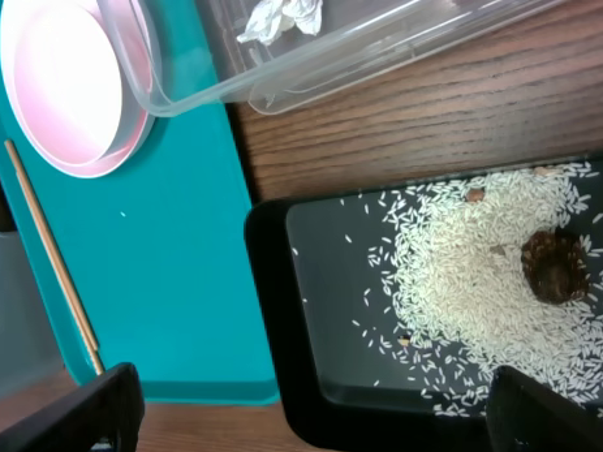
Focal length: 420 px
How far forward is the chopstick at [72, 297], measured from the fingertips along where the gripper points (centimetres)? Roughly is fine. Approx. 31 centimetres.
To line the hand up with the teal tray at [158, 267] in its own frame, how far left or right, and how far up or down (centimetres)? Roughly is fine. Left: 15 centimetres, down: 12 centimetres.
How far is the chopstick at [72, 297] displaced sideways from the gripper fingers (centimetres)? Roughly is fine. Left: 26 centimetres.
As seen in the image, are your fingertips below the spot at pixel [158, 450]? No.
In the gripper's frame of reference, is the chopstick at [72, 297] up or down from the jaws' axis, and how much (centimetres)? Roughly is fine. Down: 18 centimetres.
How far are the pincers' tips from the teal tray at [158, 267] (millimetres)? Approx. 330 millimetres.
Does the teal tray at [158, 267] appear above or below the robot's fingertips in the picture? Above.
